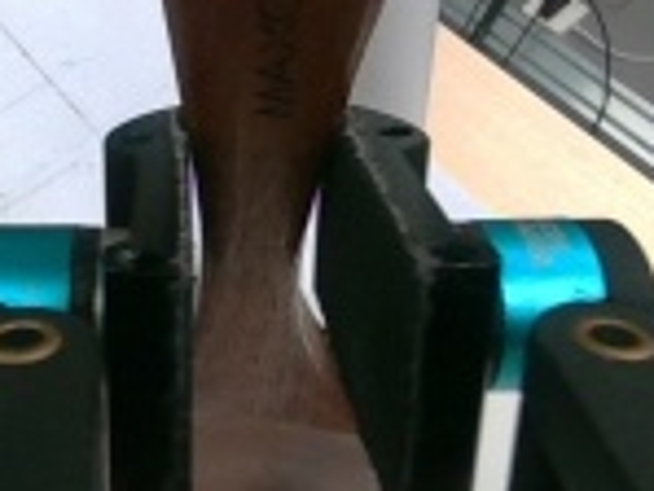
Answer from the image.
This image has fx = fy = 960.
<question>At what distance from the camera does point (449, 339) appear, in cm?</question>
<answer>It's roughly 8.1 cm from the lens.</answer>
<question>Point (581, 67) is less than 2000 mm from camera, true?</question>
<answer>Yes</answer>
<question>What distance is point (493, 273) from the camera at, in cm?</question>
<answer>8.0 cm, roughly.</answer>
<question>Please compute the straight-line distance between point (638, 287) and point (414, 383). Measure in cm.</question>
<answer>2.0 cm or so.</answer>
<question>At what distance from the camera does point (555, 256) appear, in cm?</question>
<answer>Somewhere near 8.7 cm.</answer>
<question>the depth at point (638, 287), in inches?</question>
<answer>It's roughly 3.4 in from the lens.</answer>
